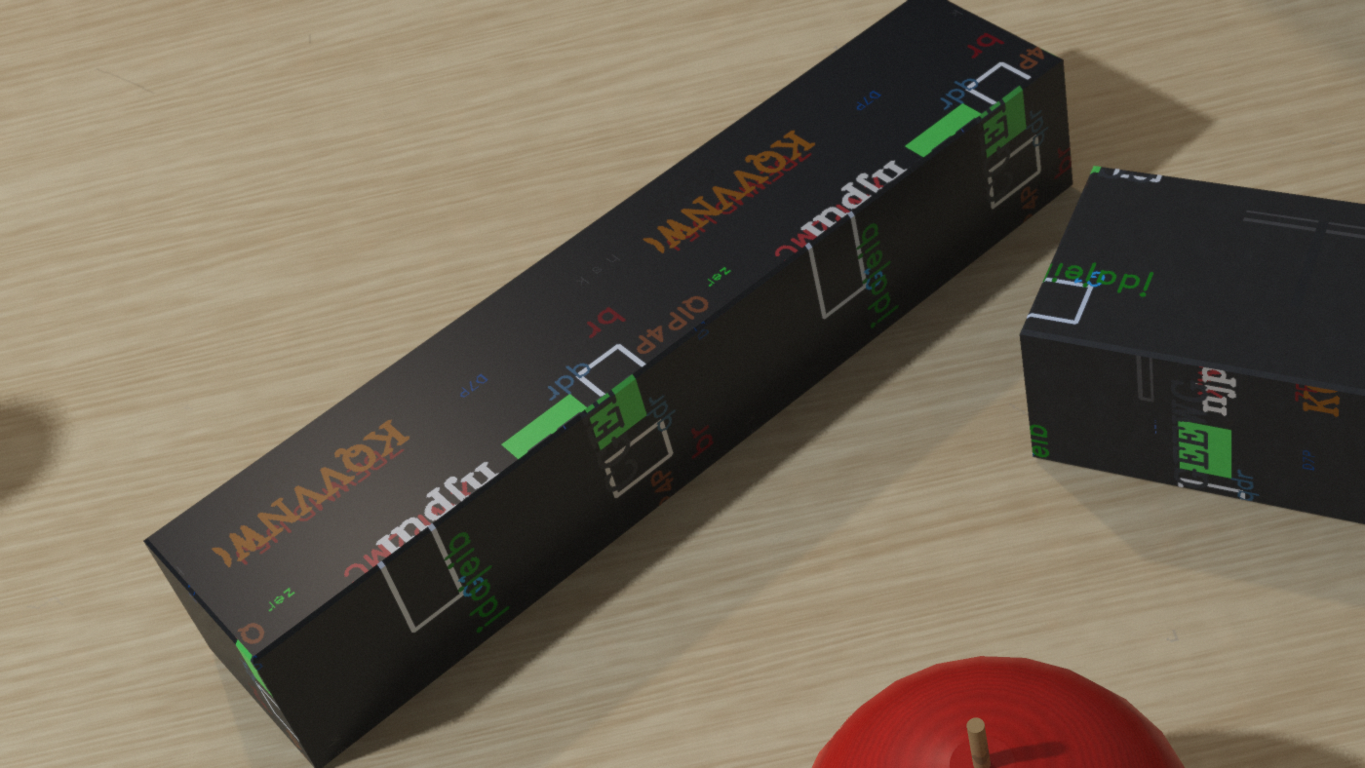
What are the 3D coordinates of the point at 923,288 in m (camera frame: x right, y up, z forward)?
(0.052, 0.020, 0.442)

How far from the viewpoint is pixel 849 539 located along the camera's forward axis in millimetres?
405

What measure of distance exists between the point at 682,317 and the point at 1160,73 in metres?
0.148

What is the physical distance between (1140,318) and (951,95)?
0.253 feet

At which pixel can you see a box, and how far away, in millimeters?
[614, 371], 396 millimeters

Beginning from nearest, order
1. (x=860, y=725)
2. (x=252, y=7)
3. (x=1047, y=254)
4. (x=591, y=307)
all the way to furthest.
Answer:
(x=860, y=725) → (x=591, y=307) → (x=1047, y=254) → (x=252, y=7)

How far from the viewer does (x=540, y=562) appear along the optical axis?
1.325 feet

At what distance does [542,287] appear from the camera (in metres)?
0.417

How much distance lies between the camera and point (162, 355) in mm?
482

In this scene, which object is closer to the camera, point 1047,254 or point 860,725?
point 860,725

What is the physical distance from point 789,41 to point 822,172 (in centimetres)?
10.2

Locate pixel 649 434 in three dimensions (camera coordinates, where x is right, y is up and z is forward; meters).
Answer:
(-0.006, -0.010, 0.406)

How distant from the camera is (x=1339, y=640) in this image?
1.208 ft

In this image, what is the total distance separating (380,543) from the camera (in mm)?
378

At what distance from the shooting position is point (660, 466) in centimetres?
41.3

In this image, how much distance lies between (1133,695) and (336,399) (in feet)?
0.624

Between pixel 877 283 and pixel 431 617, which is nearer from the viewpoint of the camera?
pixel 431 617

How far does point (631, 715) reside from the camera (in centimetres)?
38.7
